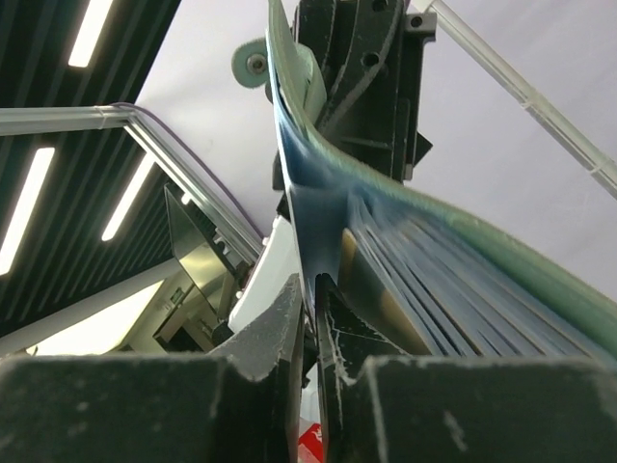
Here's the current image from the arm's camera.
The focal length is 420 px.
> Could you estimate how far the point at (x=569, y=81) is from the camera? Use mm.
540 millimetres
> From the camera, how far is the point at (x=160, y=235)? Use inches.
172.3 inches
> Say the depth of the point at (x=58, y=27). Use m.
2.027 metres
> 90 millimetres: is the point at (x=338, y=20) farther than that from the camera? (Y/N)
Y
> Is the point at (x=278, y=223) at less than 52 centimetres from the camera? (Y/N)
Y
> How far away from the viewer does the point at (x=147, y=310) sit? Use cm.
473.4 centimetres
